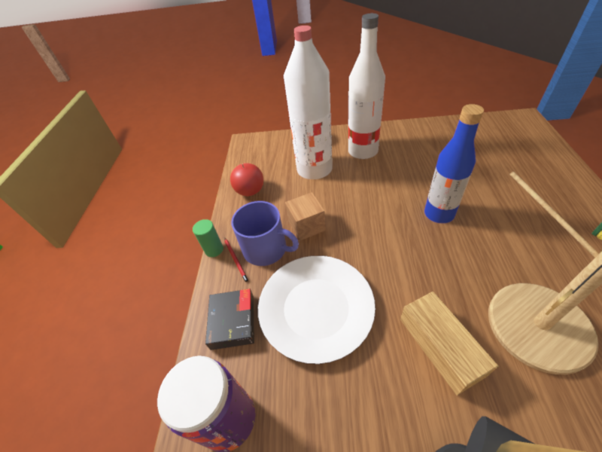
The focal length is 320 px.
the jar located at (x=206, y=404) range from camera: 0.34 m
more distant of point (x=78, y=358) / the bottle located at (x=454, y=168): point (x=78, y=358)
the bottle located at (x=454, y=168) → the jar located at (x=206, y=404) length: 0.50 m
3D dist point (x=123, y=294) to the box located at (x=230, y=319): 1.03 m
